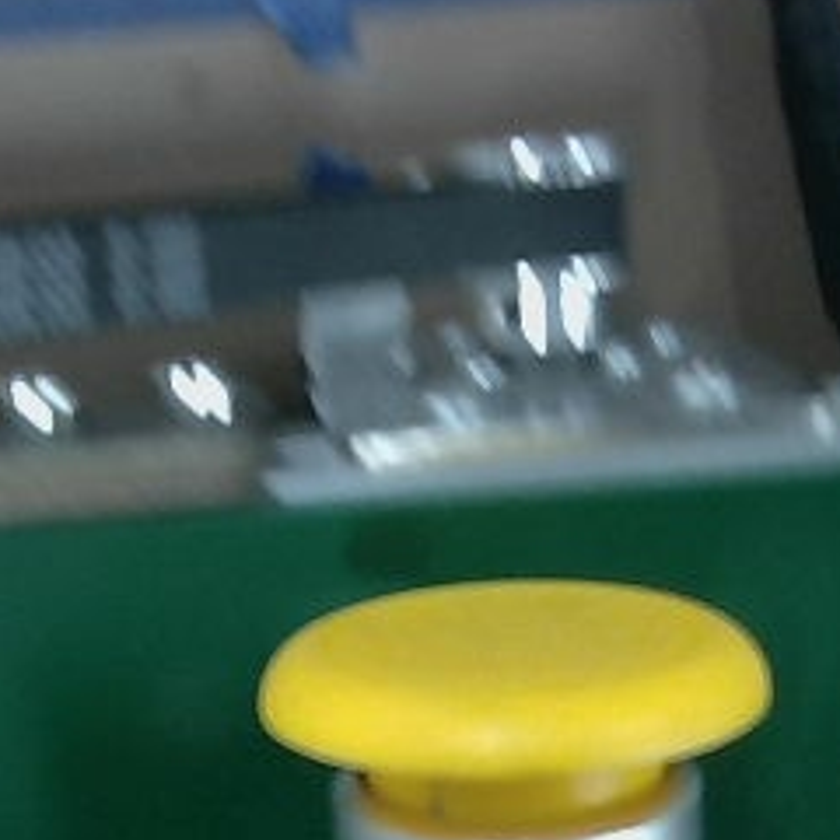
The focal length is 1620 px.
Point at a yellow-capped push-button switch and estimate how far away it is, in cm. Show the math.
Location: (495, 705)
Opposite edges: (260, 708), (764, 708)
Size in pixels = 764 − 260 = 504 px
Physical size ≈ 4.2 cm
Distance from the camera = focal length × physical size ÷ size in pixels = 1620 × 4.2 ÷ 504 = 13.5 cm
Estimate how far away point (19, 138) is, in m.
0.19
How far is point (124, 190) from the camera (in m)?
0.20
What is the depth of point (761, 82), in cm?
20.0
